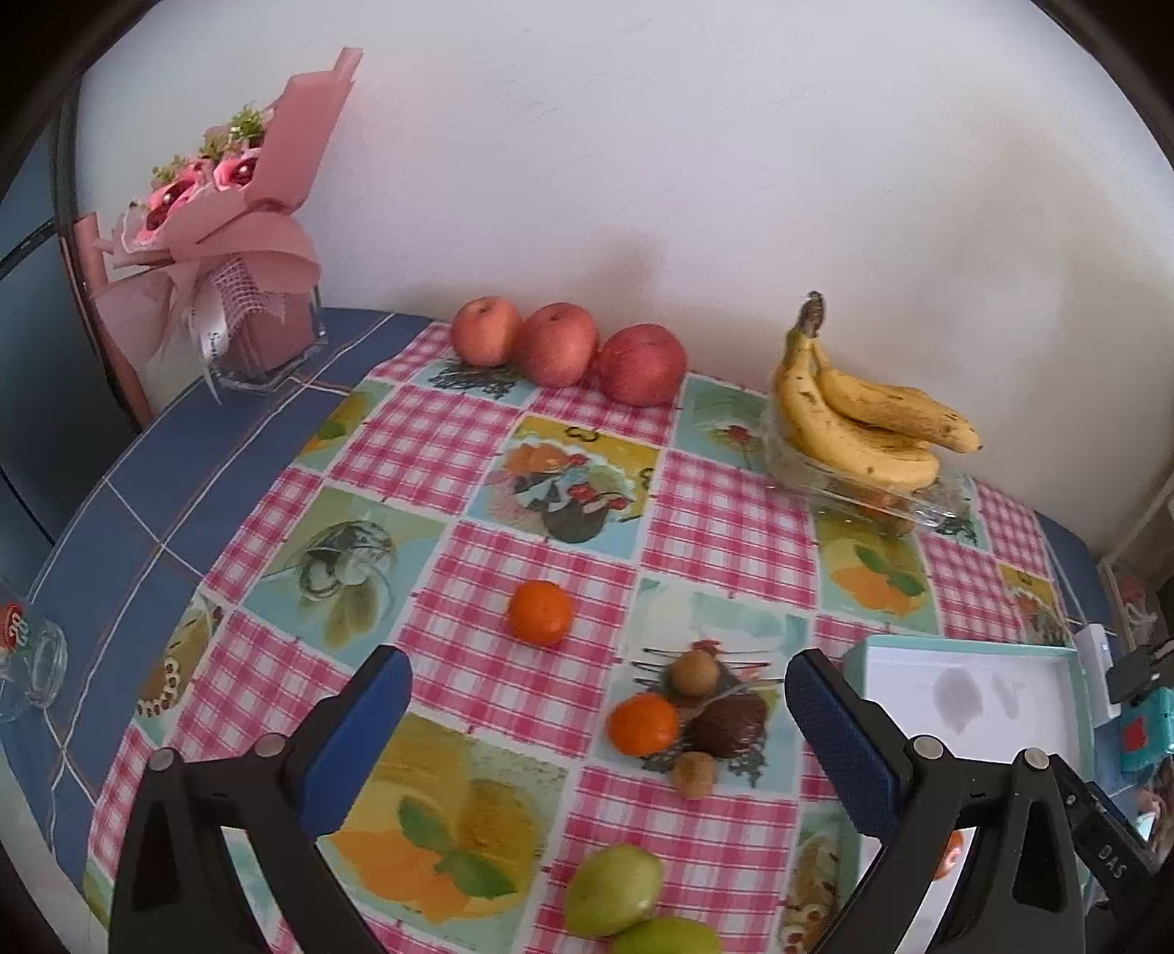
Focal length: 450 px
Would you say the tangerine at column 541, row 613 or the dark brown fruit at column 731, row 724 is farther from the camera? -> The tangerine
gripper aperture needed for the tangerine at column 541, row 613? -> 3.5 cm
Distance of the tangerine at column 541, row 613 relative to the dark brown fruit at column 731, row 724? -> 11.3 cm
